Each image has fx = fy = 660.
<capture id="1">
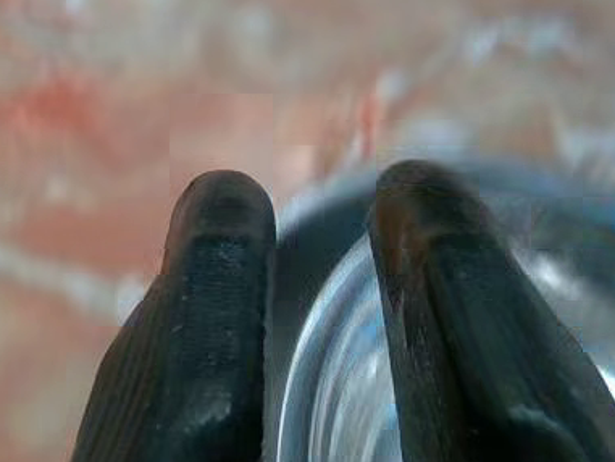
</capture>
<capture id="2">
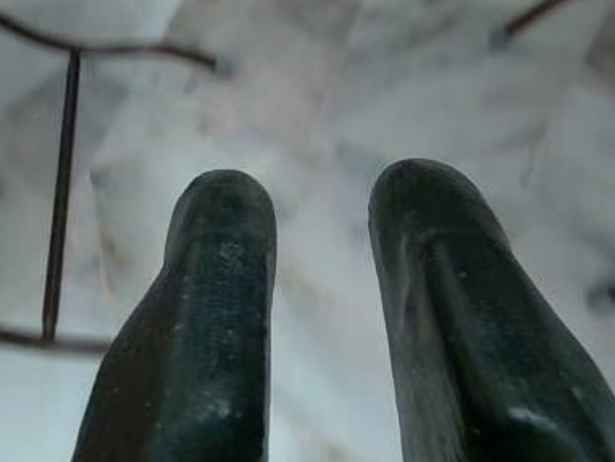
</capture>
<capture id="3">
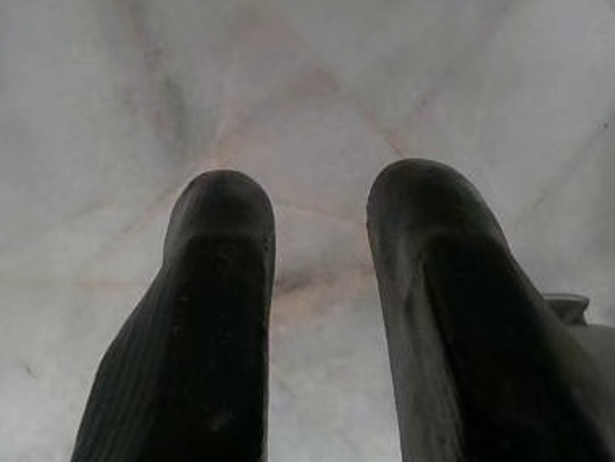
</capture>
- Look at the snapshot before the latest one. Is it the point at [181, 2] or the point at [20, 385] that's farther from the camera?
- the point at [181, 2]
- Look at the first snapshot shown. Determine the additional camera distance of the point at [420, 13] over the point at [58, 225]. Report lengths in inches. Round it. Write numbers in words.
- four inches
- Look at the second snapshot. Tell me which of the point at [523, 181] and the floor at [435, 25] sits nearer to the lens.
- the point at [523, 181]
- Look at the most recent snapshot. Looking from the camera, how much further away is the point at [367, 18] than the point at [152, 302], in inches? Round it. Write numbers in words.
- twenty-four inches
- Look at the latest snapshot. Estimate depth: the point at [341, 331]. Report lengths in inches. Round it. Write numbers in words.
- twenty-six inches
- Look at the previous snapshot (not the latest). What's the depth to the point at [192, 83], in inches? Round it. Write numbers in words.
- forty-one inches
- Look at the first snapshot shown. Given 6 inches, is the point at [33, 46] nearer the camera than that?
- no
